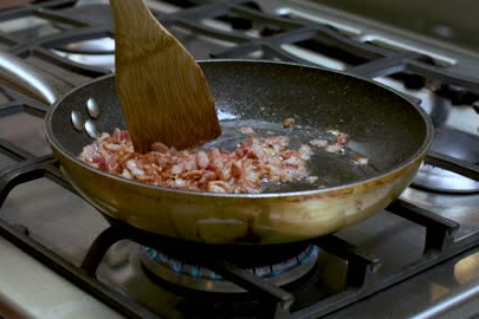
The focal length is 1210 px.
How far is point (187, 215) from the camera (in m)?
0.688
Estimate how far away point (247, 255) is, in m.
0.727
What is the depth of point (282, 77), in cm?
92.4
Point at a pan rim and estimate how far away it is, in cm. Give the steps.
Pixel: (286, 194)
Edge pixels: (52, 144), (428, 141)
Apparent span = sqrt((428 - 52)^2 + (144 - 141)^2) = 376 px
Physical span ≈ 22.7 cm
Distance from the camera = focal length * physical span / apparent span = 1210 * 22.7 / 376 = 73.1 cm
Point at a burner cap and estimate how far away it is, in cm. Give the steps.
Pixel: (217, 280)
Edge pixels: (150, 271), (311, 268)
Apparent span = sqrt((311 - 150)^2 + (271 - 268)^2) = 161 px
Physical span ≈ 9.8 cm
Distance from the camera = focal length * physical span / apparent span = 1210 * 9.8 / 161 = 73.7 cm
